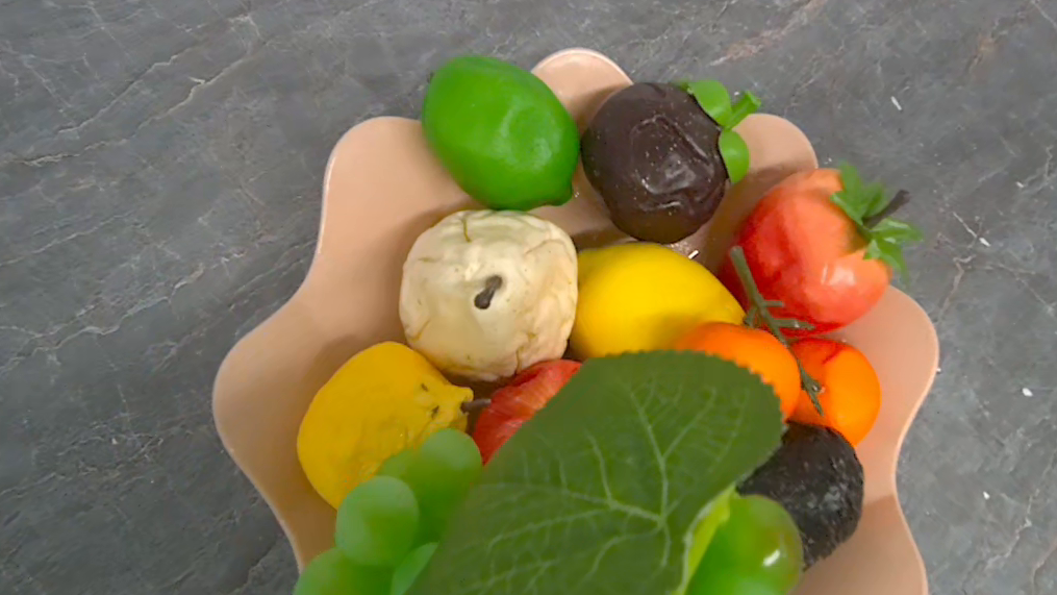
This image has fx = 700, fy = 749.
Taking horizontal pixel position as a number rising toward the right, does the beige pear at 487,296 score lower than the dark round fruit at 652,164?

yes

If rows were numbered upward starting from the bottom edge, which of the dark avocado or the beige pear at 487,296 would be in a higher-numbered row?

the beige pear

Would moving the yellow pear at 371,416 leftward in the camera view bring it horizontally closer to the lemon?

no

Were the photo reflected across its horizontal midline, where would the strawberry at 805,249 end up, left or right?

right

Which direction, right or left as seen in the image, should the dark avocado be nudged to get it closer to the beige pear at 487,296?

left

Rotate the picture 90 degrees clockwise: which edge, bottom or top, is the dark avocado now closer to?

bottom

